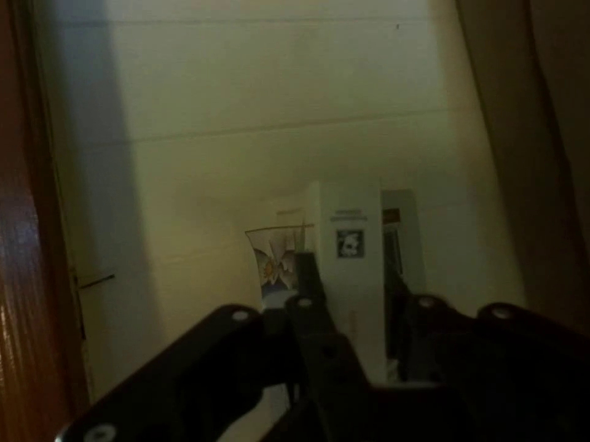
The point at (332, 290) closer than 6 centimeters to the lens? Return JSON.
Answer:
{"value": false}
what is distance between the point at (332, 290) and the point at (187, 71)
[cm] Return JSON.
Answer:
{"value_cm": 22.2}
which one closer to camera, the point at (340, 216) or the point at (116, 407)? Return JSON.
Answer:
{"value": "point at (116, 407)"}
